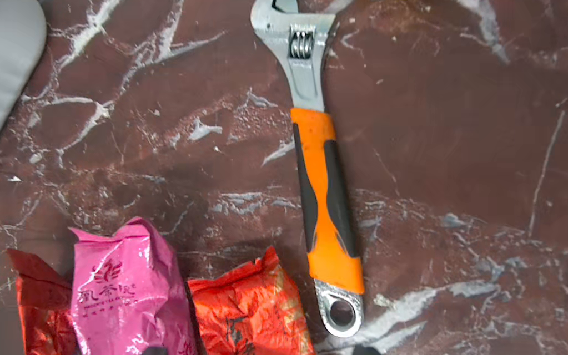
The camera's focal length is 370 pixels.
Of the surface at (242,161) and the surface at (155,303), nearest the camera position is the surface at (155,303).
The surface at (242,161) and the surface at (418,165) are 107 millimeters apart.
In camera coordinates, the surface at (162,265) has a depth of 209 millimeters.
